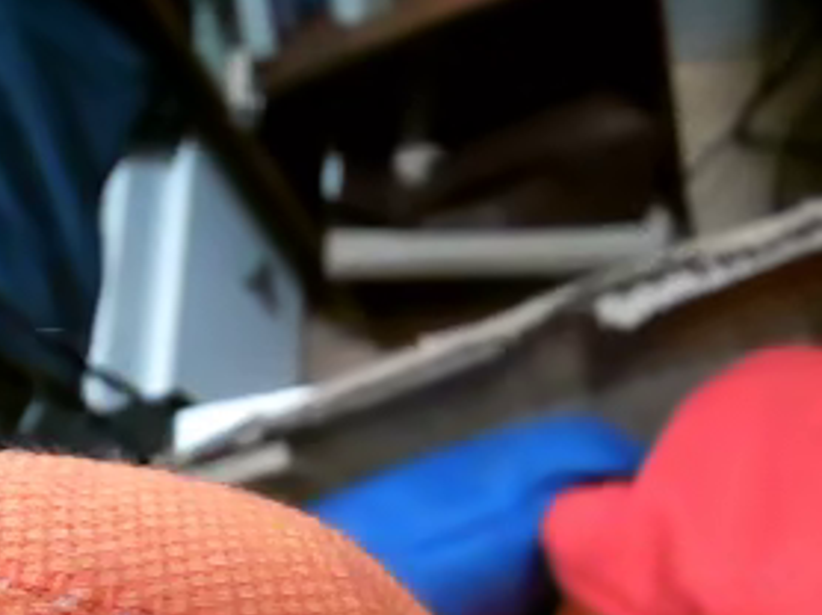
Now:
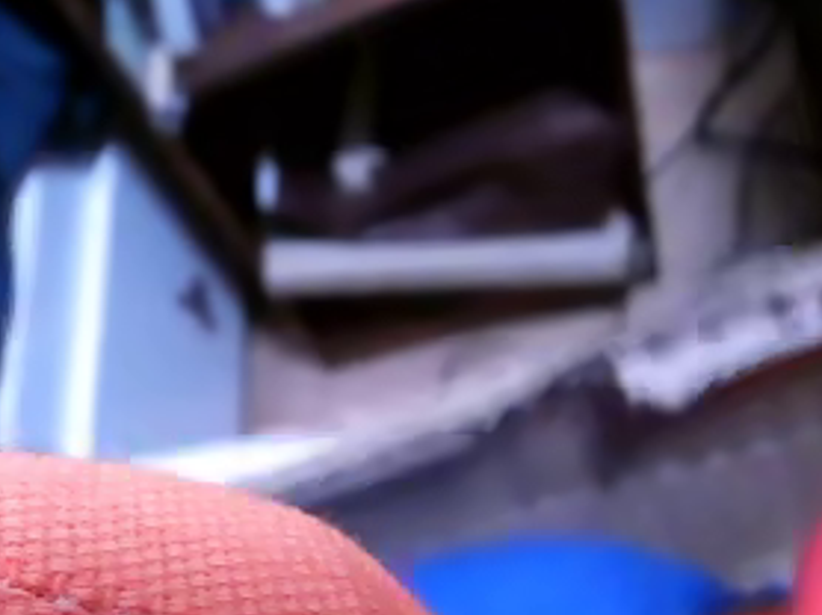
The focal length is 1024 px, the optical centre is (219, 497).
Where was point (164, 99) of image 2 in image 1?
[243, 97]
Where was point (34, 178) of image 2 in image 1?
[123, 170]
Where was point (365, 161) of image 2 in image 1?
[422, 156]
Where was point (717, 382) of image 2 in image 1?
[658, 314]
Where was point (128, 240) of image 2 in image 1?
[203, 227]
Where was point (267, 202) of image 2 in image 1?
[331, 192]
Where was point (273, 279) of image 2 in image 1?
[333, 264]
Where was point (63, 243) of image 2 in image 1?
[146, 229]
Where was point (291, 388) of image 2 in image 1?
[344, 363]
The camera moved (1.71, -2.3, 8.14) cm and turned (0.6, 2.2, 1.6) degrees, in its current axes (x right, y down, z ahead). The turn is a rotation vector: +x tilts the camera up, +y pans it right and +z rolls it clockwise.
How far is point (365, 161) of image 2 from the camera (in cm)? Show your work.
In image 1: (422, 156)
Lens distortion: small
Without the rotation = (422, 156) rotated by (-0.6, -2.2, -1.6) degrees = (371, 165)
Parallax in x = 371 - 365 = 6 px, too small to triangulate
Estimated depth ~ 88.5 cm
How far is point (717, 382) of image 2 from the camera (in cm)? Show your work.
In image 1: (658, 314)
Lens distortion: small
Without the rotation = (658, 314) rotated by (-0.6, -2.2, -1.6) degrees = (606, 316)
Parallax in x = 606 - 717 = -111 px
Pixels from centre = 606 - 219 = 387 px
Depth = (focal length * move right - pixels from centre * move ahead) / parallax = (1024 * 1.71 - 387 * 8.14) / (-111) = (1751.04 - 3150.18) / (-111) = -1399.14 / (-111) = 12.6 cm
